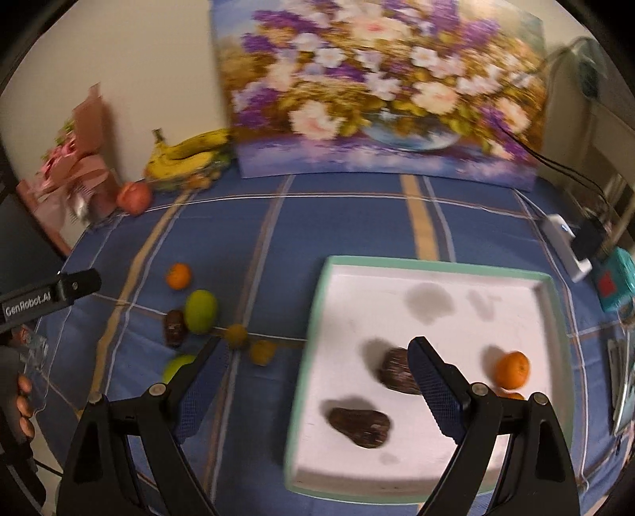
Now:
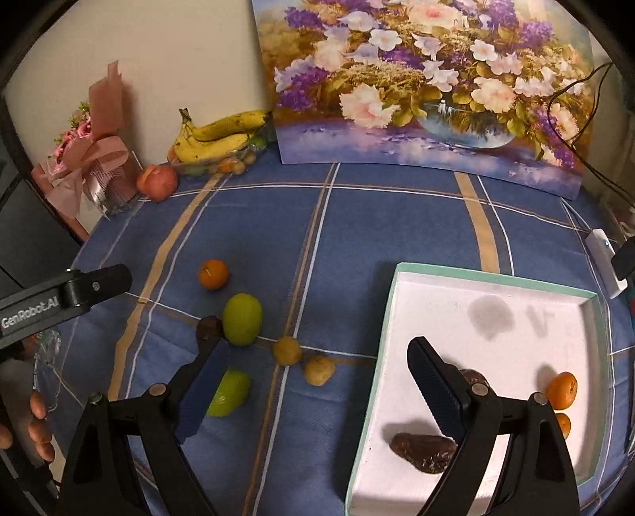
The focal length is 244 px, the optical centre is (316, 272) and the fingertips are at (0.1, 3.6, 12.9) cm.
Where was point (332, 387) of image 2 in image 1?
[275, 368]
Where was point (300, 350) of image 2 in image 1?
[248, 336]
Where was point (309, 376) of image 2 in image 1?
[255, 359]
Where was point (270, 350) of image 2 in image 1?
[223, 337]
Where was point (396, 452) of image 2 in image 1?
[333, 426]
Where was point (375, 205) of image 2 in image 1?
[320, 209]
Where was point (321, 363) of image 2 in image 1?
[265, 346]
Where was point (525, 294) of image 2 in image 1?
[466, 280]
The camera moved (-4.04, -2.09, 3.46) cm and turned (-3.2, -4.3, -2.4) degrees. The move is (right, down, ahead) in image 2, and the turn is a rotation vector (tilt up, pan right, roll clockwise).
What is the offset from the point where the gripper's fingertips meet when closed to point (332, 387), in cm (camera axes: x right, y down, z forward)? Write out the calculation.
Match in image 1: (275, 368)
Lens distortion: too large to triangulate
Depth ≈ 19.5 cm
Right of the camera ≈ 1.4 cm
Down from the camera ≈ 10.1 cm
From the fingertips = (right, down, depth) - fingertips = (1.4, 10.1, 19.5) - (0.1, 3.6, 12.9) = (1.3, 6.5, 6.6) cm
Between the fingers? no
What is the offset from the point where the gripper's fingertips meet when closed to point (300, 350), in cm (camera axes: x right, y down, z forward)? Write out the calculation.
Match in image 1: (248, 336)
Lens distortion: too large to triangulate
Depth ≈ 20.9 cm
Right of the camera ≈ -1.4 cm
Down from the camera ≈ 7.0 cm
From the fingertips = (right, down, depth) - fingertips = (-1.4, 7.0, 20.9) - (0.1, 3.6, 12.9) = (-1.5, 3.4, 8.0) cm
Between the fingers? no
